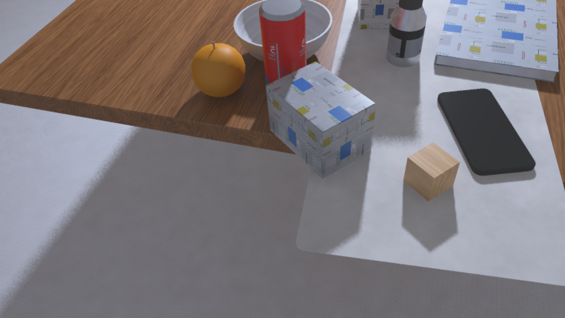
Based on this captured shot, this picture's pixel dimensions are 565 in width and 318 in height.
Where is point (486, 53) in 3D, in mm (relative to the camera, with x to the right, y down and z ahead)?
(277, -143, 654)

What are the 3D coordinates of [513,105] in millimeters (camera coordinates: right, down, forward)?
(289, -66, 602)

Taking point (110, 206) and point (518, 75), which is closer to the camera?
point (518, 75)

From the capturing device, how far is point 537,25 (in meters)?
0.69

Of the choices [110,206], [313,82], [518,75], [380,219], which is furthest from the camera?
[110,206]

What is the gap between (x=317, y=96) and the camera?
1.723ft

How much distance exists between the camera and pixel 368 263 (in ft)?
4.60

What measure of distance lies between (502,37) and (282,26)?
341mm

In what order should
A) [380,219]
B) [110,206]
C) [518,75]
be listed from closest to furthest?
[380,219] < [518,75] < [110,206]

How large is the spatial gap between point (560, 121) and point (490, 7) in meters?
0.24

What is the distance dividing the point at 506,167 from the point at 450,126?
8.7 centimetres

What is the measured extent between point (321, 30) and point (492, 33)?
0.797ft

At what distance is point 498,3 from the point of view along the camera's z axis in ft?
2.44

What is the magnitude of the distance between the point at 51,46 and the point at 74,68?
89mm

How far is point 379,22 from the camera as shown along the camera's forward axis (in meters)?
0.74

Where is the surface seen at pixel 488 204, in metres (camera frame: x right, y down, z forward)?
(0.213, 0.047, 0.497)

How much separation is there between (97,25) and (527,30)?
67.5 cm

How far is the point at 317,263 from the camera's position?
4.635ft

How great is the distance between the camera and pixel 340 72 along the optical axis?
2.208 feet

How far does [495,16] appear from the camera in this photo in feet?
2.36

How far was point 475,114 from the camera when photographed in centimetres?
58.3

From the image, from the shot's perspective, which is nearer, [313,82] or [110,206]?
[313,82]
